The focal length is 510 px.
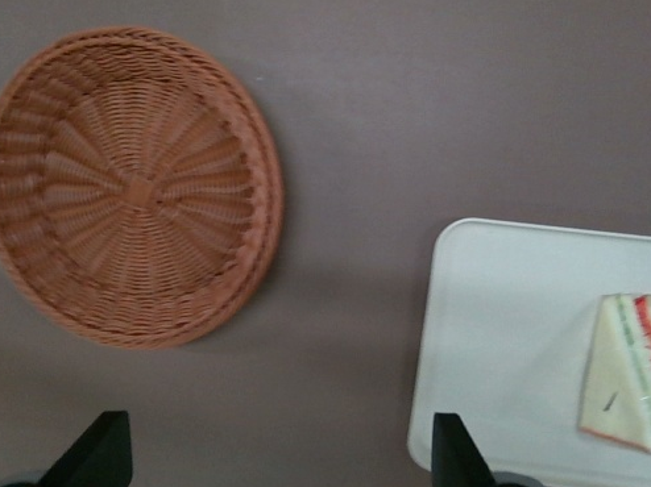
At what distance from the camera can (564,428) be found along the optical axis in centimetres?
51.2

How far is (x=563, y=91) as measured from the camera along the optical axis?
469 millimetres

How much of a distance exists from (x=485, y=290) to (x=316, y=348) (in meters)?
0.18

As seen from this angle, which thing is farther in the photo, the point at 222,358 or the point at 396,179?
the point at 222,358

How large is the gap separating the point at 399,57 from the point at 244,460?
0.45 meters

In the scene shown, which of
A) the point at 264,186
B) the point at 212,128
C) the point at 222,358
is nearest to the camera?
the point at 264,186

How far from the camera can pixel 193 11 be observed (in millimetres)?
488

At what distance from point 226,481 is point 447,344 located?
0.29 m

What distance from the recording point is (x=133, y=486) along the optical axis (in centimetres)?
56.9

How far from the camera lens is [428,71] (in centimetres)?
47.7

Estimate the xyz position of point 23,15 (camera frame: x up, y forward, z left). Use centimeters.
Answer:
(22.5, 50.5, 29.8)

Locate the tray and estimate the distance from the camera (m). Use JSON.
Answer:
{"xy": [490, 325], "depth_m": 0.503}

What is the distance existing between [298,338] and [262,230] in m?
0.13

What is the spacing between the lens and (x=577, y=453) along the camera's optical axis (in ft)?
1.69

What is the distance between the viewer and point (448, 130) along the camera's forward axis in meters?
0.48

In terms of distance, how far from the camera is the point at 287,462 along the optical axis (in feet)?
1.80

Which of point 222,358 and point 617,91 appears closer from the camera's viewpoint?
point 617,91

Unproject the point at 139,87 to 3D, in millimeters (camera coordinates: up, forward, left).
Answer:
(149, 490, 178)
